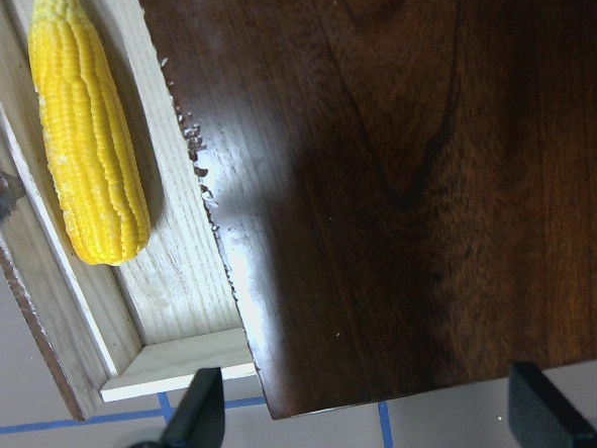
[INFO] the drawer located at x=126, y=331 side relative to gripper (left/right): left
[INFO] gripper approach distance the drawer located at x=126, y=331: 0.229 m
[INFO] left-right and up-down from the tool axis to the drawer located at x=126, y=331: left: 0.183 m / down: 0.074 m
